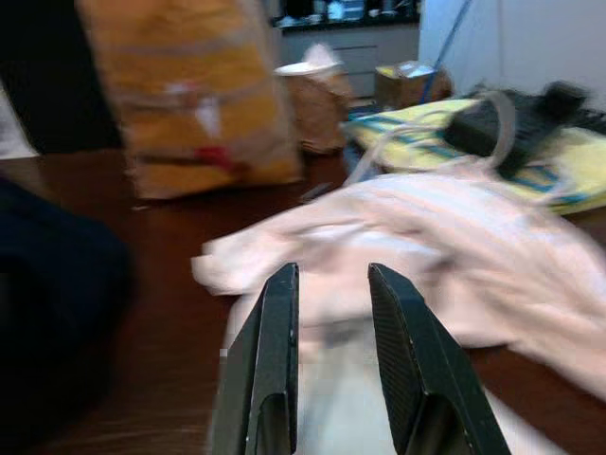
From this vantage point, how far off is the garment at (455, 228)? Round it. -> 27 cm
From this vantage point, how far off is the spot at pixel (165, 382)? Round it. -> 24 cm
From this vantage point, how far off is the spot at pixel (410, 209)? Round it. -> 29 cm
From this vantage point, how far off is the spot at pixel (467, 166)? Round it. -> 36 cm
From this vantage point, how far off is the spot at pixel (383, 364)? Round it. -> 10 cm
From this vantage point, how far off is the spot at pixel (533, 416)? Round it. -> 20 cm
